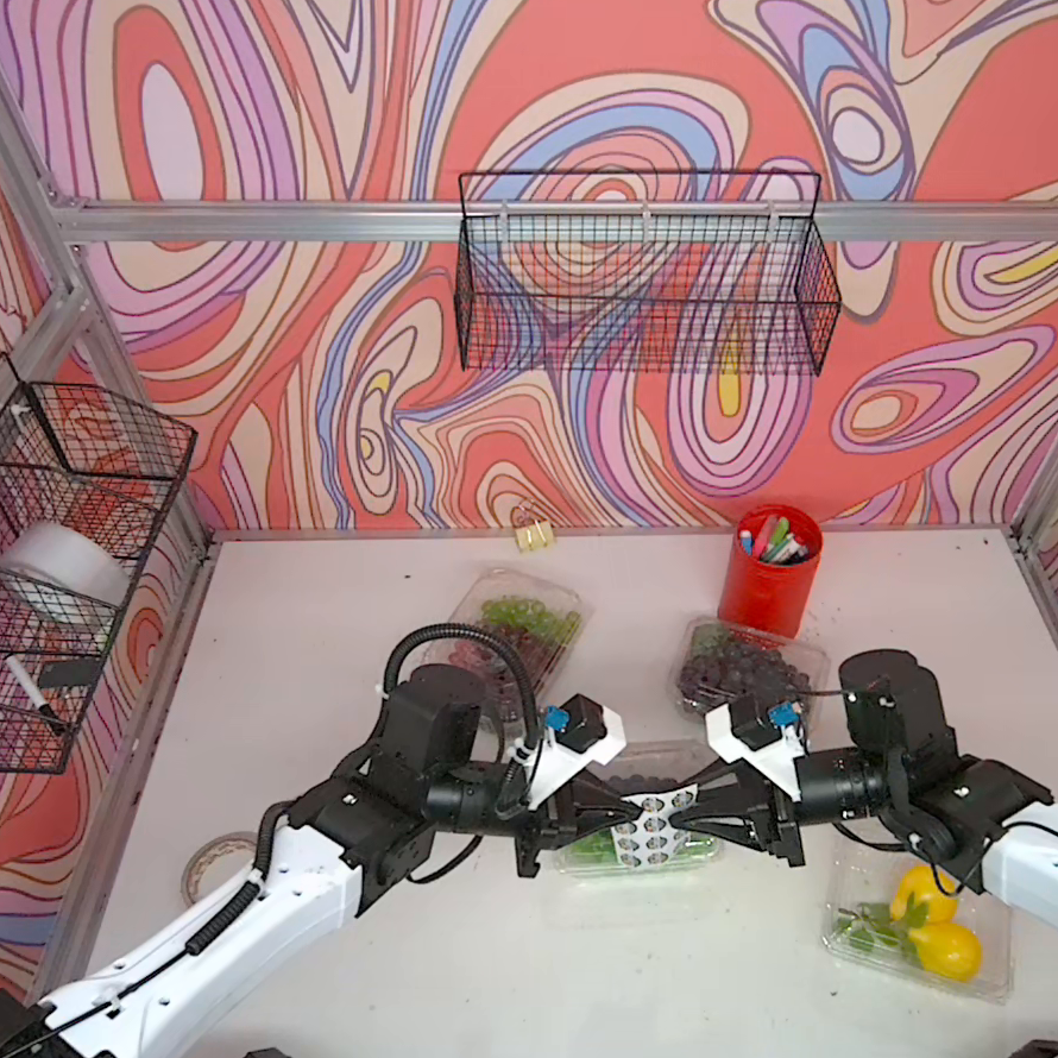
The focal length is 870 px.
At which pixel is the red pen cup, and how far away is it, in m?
(774, 559), 1.059 m
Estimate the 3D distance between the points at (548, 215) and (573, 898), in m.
0.705
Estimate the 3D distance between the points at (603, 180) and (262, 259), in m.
0.383
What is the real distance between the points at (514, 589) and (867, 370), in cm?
51.3
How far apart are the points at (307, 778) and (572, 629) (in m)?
0.523
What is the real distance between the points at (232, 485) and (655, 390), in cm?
59.2
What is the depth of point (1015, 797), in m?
0.588
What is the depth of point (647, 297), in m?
0.999
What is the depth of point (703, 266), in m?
0.984
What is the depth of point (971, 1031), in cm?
82.2
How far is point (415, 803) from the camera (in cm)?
61.6
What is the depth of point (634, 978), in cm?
85.0
